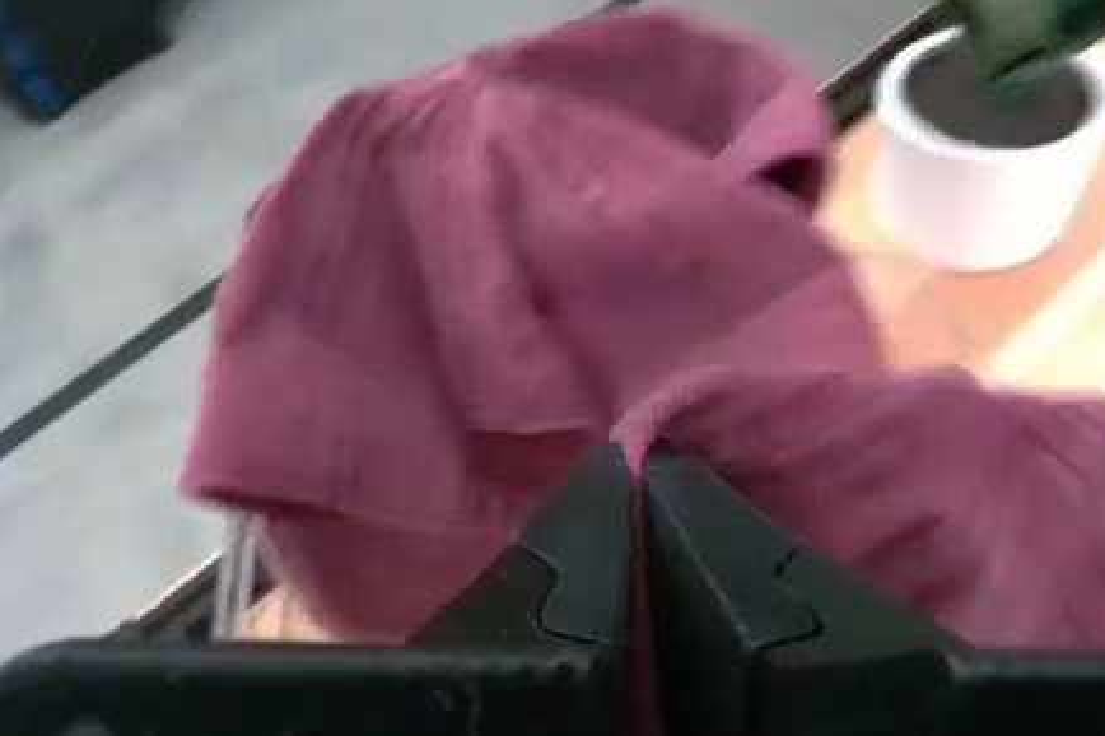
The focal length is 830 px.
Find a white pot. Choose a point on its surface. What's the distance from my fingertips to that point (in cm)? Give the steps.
Where the fingertips would meet: pixel (610, 486), depth ≈ 11.0 cm
White pot: pixel (971, 202), depth ≈ 37.1 cm
Ahead = object depth - fingertip depth = 37.1 - 11.0 = 26.1 cm
Right of the fingertips ≈ 18.8 cm
Down from the fingertips ≈ -8.2 cm
Distance = sqrt(ahead^2 + right^2 + down^2) = sqrt(26.1^2 + 18.8^2 + (-8.2)^2) = 33.2 cm
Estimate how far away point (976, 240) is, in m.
0.388
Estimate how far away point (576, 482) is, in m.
0.092
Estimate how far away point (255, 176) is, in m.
2.013
